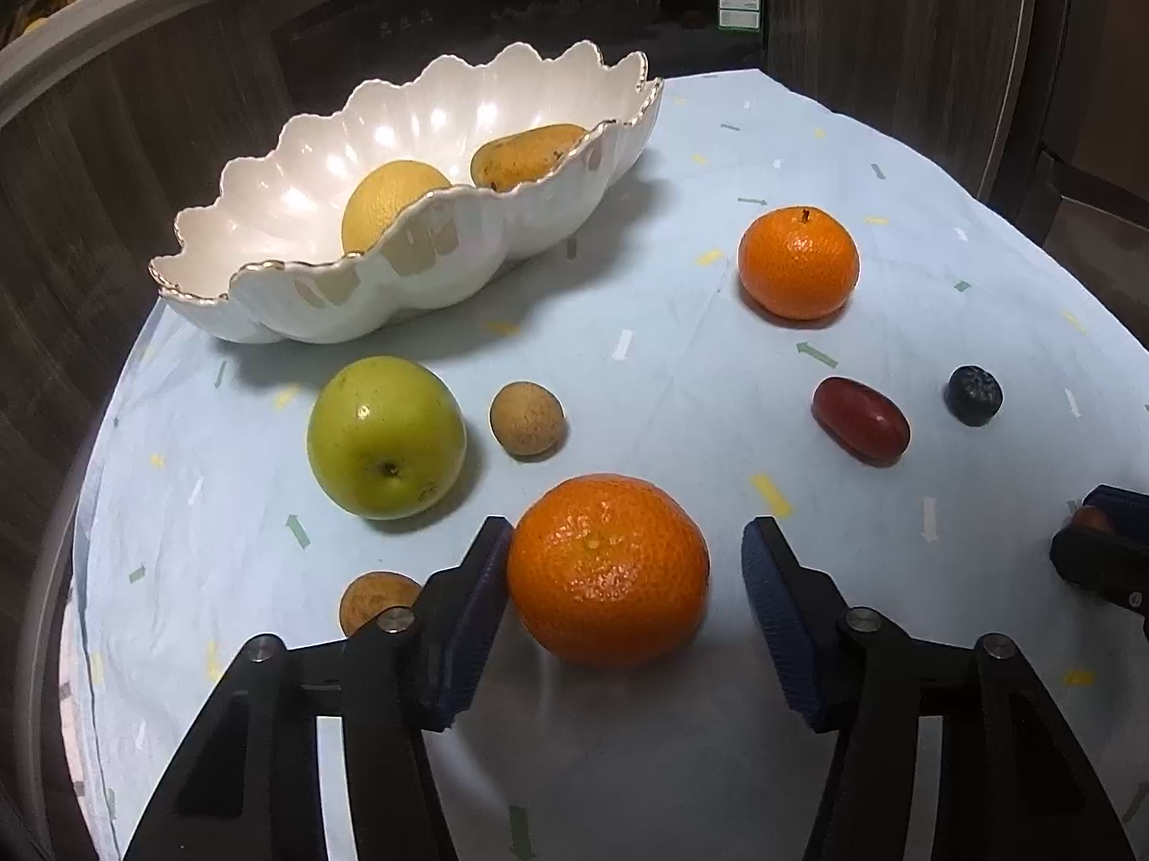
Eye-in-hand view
How far off is the dark berry seen at (x=974, y=395) from whoever took this picture? (Unit: centimetres) Digits only. 13.4
Next: the brown longan seen at (x=526, y=419) or the pale blue tablecloth seen at (x=846, y=167), which is closer to the camera? brown longan
camera to the small brown fruit seen at (x=373, y=597) distance pls
(Unit: centimetres) Digits only. 9.9
The dark berry seen at (x=974, y=395) and the red date seen at (x=861, y=419): distance? (Unit: centimetres) Digits only. 4.8
If I'm looking through this camera, how far away is the green apple seen at (x=387, y=436)? (Unit: centimetres) Digits only. 11.4
hey which is further back, the red date seen at (x=861, y=419) or the scalloped white bowl seen at (x=524, y=236) scalloped white bowl
